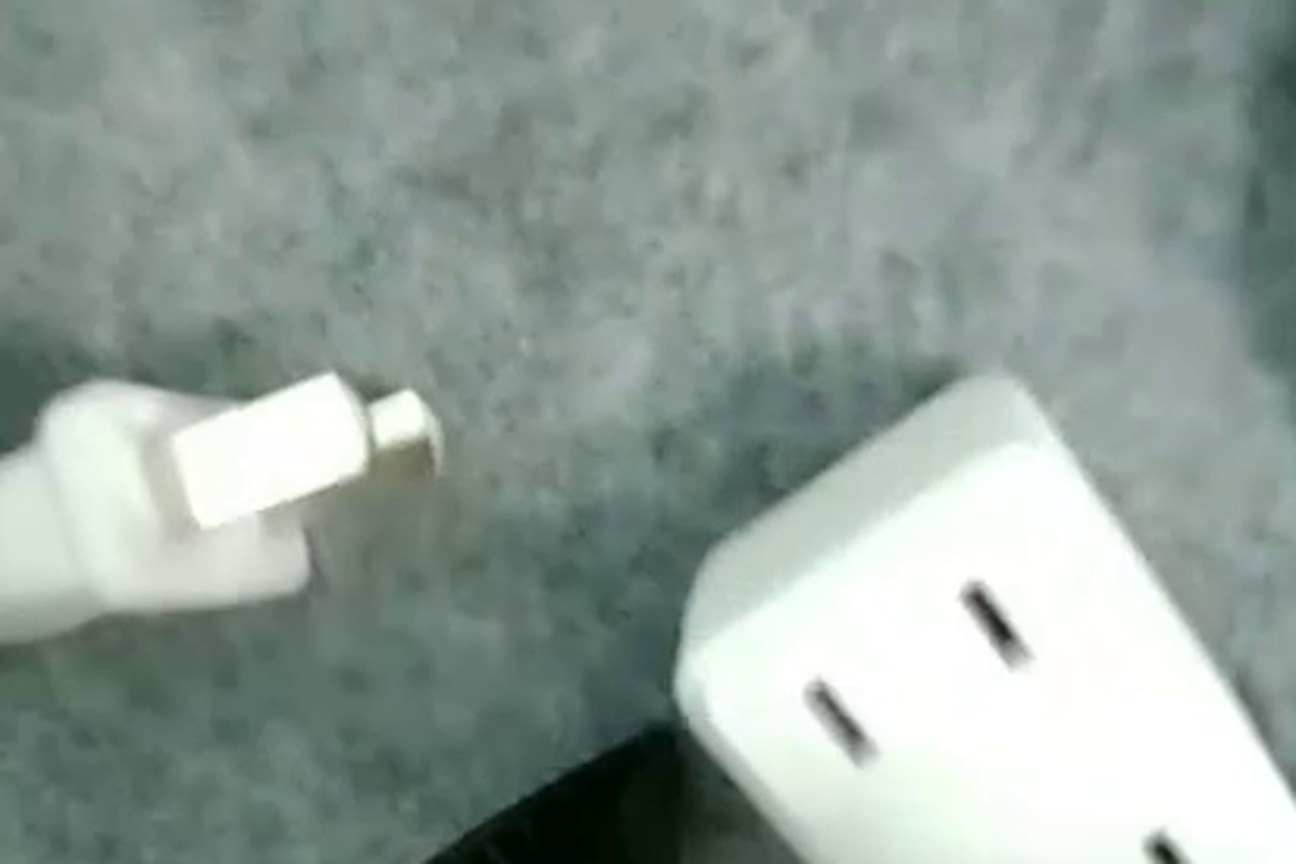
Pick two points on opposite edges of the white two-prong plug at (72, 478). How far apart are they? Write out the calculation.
Actual size ≈ 1.5 cm
Endpoints: (56, 397), (100, 615)
Apparent size = √((100 − 56)² + (615 − 397)²) = 222 px
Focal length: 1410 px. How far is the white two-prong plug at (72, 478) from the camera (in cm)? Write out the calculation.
Distance from the camera = focal length × actual size / apparent size = 1410 × 1.5 / 222 = 9.5 cm
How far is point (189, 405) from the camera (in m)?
0.096
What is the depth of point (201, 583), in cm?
9.7
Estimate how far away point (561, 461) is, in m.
0.102
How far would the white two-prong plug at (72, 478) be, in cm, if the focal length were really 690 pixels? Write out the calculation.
Distance from the camera = focal length × actual size / apparent size = 690 × 1.5 / 222 = 4.7 cm
